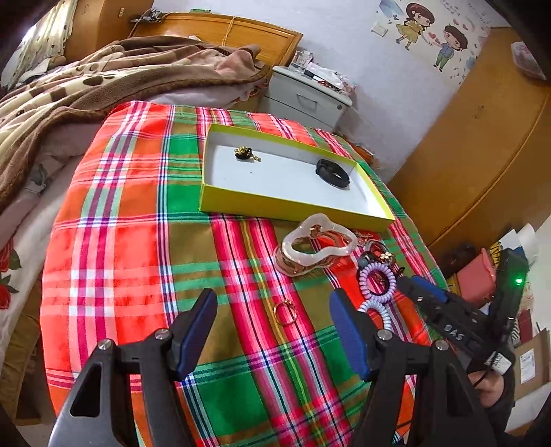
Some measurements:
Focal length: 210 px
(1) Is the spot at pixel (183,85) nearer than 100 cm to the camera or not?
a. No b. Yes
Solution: b
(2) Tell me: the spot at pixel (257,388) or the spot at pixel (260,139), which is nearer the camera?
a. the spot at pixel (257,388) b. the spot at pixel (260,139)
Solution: a
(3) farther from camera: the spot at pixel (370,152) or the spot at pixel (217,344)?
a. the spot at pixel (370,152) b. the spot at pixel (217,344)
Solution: a
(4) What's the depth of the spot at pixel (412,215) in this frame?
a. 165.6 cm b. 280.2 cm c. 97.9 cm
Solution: c
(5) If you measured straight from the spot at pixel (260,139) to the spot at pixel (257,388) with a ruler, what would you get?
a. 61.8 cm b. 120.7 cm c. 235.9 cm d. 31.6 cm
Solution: d
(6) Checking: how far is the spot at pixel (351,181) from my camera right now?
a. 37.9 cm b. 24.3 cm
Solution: a
